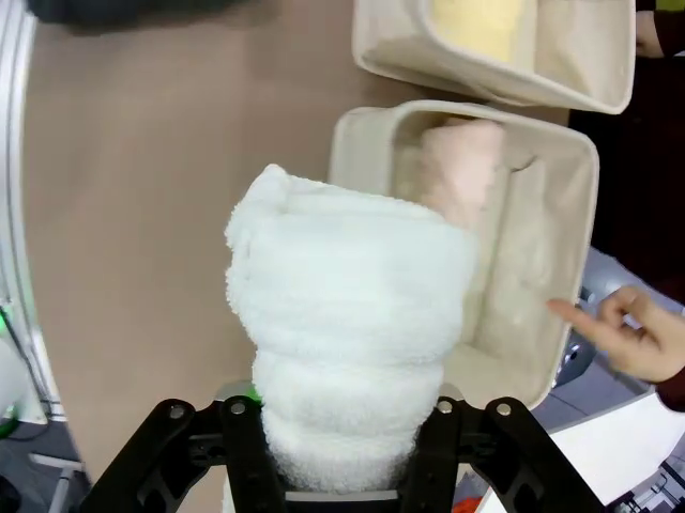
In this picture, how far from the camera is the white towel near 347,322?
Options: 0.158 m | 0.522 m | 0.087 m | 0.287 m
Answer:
0.087 m
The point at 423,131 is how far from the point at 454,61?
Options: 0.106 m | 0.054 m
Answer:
0.106 m
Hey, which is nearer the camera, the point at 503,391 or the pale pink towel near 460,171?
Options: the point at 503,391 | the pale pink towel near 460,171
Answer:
the pale pink towel near 460,171
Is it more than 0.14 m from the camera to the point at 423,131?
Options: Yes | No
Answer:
Yes
